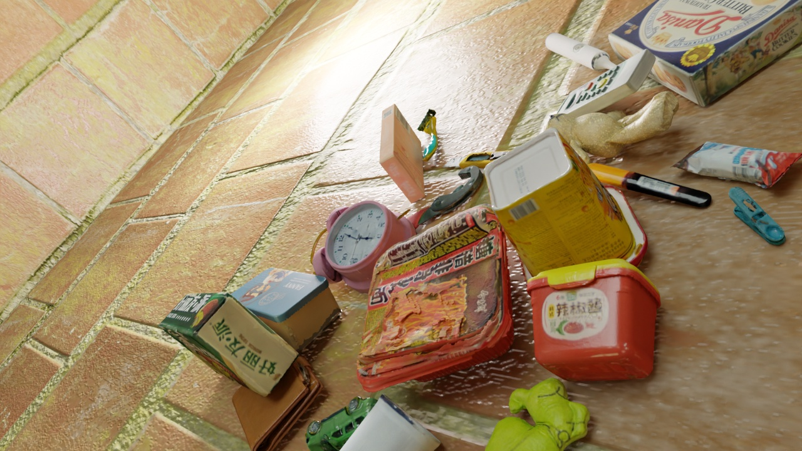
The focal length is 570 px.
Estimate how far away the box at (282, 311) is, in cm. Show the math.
Edges: (262, 271), (326, 327)
Physical size ~ 11.3 cm
Apparent size = sqrt((326 - 262)**2 + (327 - 271)**2) = 85 px
Distance from the camera = focal length * physical size / apparent size = 570 * 11.3 / 85 = 75.8 cm
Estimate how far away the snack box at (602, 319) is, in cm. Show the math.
Edges: (531, 304), (660, 304)
Physical size ~ 10.2 cm
Apparent size = 660 - 531 = 129 px
Distance from the camera = focal length * physical size / apparent size = 570 * 10.2 / 129 = 45.1 cm
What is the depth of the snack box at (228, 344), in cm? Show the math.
Edges: (180, 299), (280, 380)
Physical size ~ 16.3 cm
Apparent size = sqrt((280 - 180)**2 + (380 - 299)**2) = 129 px
Distance from the camera = focal length * physical size / apparent size = 570 * 16.3 / 129 = 72.0 cm
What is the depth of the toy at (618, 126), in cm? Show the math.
Edges: (542, 130), (678, 102)
Physical size ~ 14.8 cm
Apparent size = sqrt((678 - 542)**2 + (130 - 102)**2) = 139 px
Distance from the camera = focal length * physical size / apparent size = 570 * 14.8 / 139 = 60.7 cm
